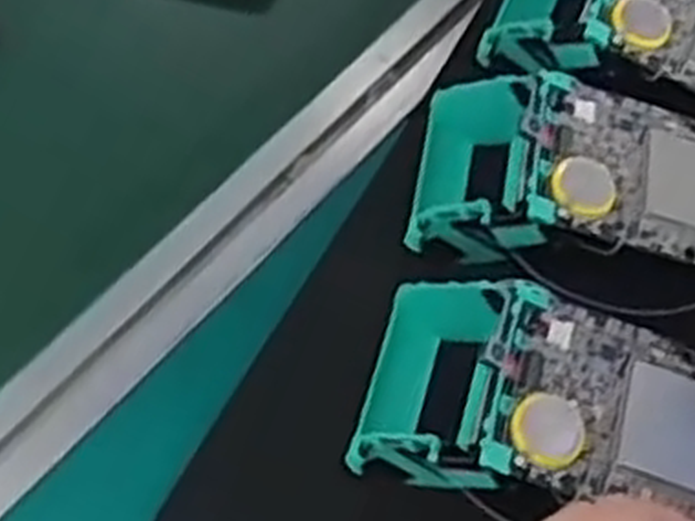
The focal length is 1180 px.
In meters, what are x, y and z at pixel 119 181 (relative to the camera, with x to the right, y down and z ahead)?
(-0.109, -0.038, 0.573)

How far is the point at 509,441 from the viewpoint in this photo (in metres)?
0.38

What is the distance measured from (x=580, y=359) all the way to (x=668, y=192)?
8.0 cm

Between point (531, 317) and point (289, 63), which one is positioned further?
point (289, 63)

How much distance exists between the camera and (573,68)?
0.47 meters

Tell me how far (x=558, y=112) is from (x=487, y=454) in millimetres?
142

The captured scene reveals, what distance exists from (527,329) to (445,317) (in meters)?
0.06

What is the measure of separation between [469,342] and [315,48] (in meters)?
0.19

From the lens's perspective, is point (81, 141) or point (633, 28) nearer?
point (633, 28)

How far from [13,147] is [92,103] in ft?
0.14

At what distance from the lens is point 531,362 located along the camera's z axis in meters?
0.39

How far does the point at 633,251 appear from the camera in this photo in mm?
424

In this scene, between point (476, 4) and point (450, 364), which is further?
point (476, 4)

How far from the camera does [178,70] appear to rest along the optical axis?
1.879 ft

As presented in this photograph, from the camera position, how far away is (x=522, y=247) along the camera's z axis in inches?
17.15

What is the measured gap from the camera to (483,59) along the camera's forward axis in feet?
1.63

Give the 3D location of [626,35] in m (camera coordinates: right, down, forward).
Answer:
(0.110, -0.089, 0.461)

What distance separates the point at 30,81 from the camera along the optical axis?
576mm

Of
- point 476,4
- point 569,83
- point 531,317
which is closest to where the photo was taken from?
point 531,317

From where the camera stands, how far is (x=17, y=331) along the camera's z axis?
0.57 meters

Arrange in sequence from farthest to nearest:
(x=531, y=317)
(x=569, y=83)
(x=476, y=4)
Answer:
(x=476, y=4)
(x=569, y=83)
(x=531, y=317)

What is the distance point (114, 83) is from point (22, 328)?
0.412 feet

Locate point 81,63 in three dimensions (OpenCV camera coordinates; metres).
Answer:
(-0.128, -0.095, 0.575)
